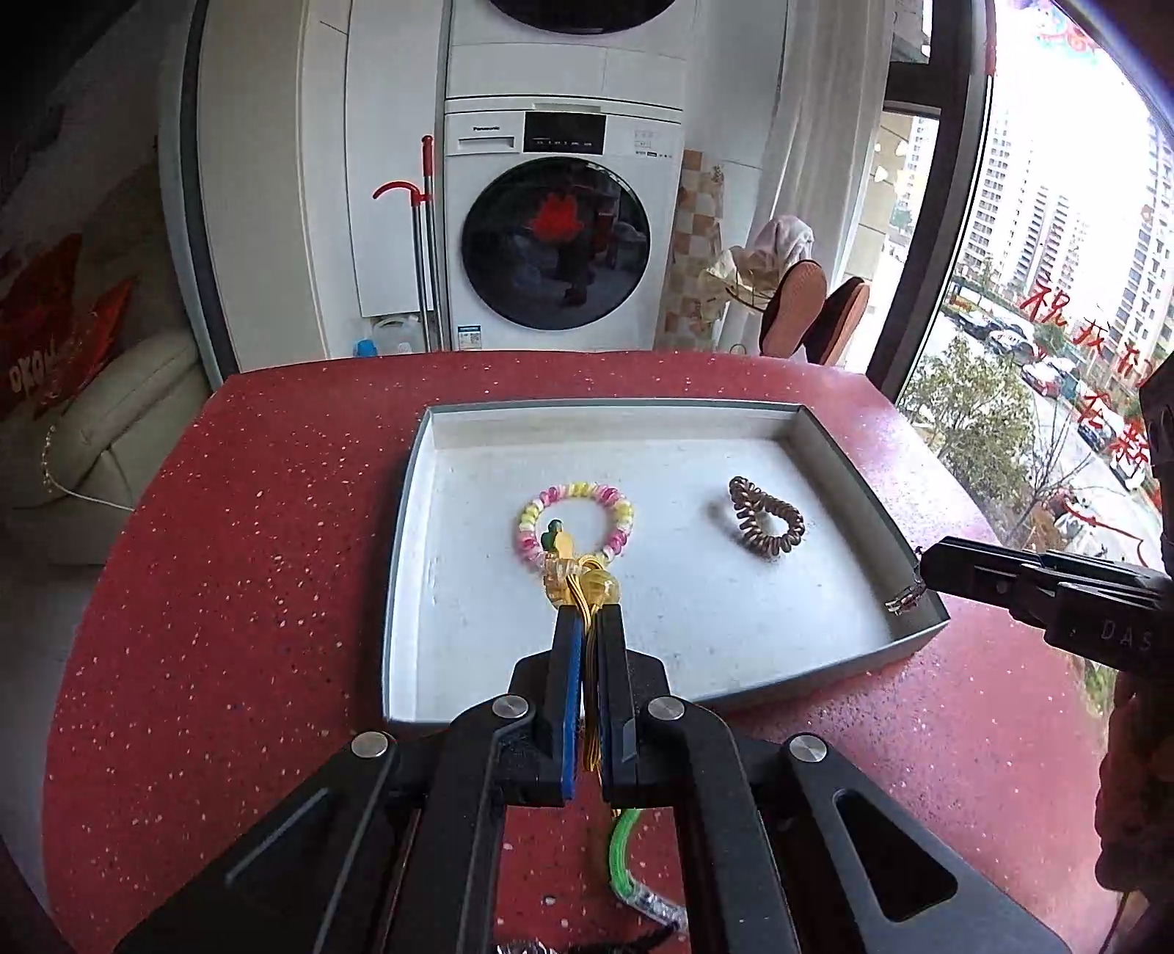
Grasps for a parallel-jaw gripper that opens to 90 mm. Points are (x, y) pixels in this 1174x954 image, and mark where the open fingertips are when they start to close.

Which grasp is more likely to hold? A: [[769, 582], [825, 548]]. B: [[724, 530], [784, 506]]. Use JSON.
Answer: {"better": "B", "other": "slips"}

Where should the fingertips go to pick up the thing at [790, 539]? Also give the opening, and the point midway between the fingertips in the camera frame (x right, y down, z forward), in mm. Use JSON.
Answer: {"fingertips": [[718, 482], [803, 564]], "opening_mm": 80, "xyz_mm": [106, 12, 273]}

